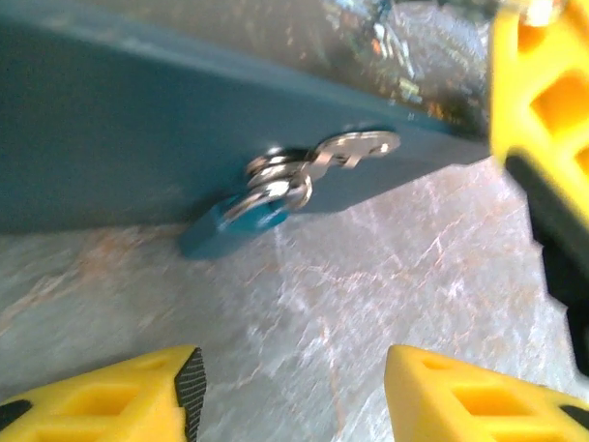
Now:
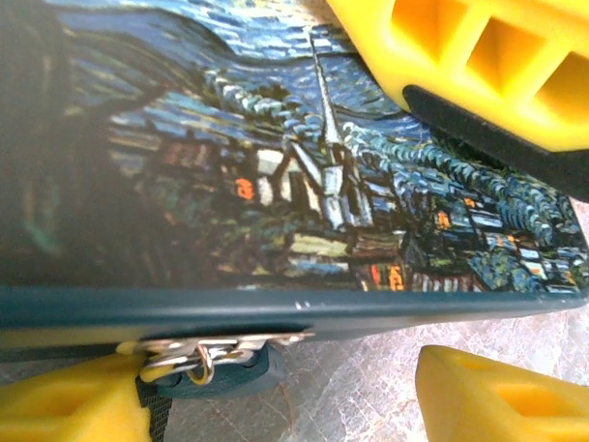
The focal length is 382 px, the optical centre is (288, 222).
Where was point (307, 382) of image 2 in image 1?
[352, 398]
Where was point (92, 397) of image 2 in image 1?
on the gripper
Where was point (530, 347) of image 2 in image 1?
hidden
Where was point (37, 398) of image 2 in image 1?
on the gripper
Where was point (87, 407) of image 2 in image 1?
on the gripper
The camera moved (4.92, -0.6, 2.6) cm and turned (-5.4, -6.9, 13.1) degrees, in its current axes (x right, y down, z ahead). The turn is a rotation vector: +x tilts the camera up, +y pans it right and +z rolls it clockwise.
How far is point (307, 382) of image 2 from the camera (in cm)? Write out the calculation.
Same point in image 1: (352, 398)
Lens distortion: small
Without the rotation = (352, 398) rotated by (5.4, 6.9, -13.1) degrees = (431, 337)
Shift in x = 431 - 307 = 124 px
Pixels from centre = 431 - 288 = 143 px
Depth = (focal length * move right - pixels from centre * move ahead) / shift = (382 * 4.92 - 143 * 2.6) / 124 = (1879.44 - 371.8) / 124 = 1507.64 / 124 = 12.2 cm
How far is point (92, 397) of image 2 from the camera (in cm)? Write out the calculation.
Same point in image 1: it moves with the camera, so can't triangulate
Depth by eye ≈ 6.7 cm
